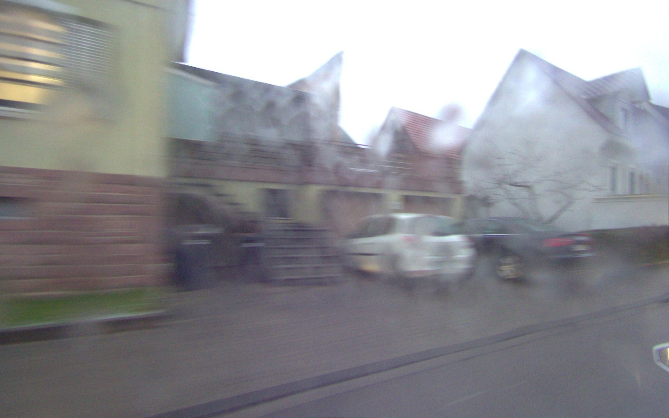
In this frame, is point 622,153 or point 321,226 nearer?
point 321,226

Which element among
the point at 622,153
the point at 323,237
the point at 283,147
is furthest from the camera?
the point at 622,153

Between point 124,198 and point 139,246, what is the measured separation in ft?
2.60

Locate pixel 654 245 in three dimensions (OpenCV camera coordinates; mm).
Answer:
(9966, 1009, 10770)

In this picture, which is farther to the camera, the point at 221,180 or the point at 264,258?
the point at 221,180

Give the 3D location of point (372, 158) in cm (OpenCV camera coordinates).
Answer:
(109, -158, 1064)

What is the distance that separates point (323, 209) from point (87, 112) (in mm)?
6010

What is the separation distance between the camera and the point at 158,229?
580 cm

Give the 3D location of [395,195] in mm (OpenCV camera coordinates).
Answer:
(1874, -493, 10915)

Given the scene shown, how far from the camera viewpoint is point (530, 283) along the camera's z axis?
717 cm

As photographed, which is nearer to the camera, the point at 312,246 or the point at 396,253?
the point at 396,253

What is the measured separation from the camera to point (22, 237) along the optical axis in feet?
16.6

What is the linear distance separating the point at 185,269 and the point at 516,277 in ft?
22.4

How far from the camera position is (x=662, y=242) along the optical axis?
432 inches

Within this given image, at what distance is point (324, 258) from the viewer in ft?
25.2

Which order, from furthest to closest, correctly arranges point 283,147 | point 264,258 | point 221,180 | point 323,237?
point 283,147
point 221,180
point 323,237
point 264,258

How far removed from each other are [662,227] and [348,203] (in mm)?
10257

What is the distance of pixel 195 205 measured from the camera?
8.92 m

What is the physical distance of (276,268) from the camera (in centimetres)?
695

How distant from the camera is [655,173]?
19.0 m

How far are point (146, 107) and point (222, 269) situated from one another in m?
3.86

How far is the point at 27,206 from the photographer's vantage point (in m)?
5.09

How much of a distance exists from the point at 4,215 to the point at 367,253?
6224 mm
